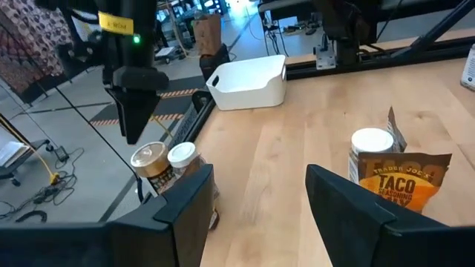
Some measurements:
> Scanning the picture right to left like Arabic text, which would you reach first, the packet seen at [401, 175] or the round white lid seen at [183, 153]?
the packet
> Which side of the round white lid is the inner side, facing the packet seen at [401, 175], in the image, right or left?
right
